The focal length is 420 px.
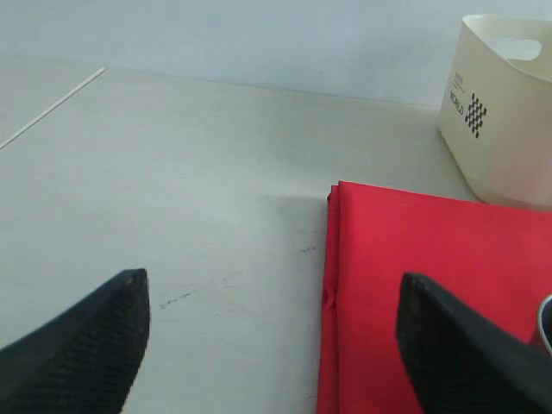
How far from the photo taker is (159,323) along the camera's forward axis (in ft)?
1.035

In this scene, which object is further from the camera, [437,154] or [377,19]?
[377,19]

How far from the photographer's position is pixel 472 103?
18.14 inches

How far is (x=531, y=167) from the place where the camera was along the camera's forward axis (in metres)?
0.390

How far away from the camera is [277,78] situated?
67.9 centimetres

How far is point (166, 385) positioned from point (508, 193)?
35.1 centimetres

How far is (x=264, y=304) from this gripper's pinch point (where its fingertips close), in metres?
0.222

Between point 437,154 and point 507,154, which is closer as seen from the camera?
point 507,154

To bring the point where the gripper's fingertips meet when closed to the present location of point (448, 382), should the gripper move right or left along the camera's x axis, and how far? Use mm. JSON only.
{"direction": "right", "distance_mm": 36}

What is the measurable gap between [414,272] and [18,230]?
345 millimetres

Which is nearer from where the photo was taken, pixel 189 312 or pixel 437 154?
pixel 189 312

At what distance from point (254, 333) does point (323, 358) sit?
5.5 cm

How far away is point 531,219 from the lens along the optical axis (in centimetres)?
39.6

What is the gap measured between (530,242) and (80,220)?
1.329 feet

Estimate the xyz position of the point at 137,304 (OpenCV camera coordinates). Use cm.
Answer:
(-3.4, 2.9, 10.6)

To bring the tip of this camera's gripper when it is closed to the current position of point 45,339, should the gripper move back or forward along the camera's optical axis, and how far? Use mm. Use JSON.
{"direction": "back", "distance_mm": 40}

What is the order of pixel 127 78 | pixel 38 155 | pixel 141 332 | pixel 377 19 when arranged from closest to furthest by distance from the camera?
1. pixel 141 332
2. pixel 38 155
3. pixel 377 19
4. pixel 127 78

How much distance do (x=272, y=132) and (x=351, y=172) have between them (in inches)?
5.09

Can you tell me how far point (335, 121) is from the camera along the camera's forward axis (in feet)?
1.982

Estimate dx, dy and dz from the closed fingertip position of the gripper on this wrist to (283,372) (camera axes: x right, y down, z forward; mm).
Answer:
(4, 93, 170)

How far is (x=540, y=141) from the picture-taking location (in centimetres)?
37.4

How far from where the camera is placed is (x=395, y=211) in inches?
15.22

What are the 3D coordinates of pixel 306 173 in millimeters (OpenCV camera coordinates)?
(37, -16, 489)

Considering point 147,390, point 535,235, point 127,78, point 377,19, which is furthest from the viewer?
point 127,78

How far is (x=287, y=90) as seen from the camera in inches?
26.91

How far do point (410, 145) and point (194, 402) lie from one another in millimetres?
413

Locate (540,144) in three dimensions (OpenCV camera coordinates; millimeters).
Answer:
(233, -38, 376)
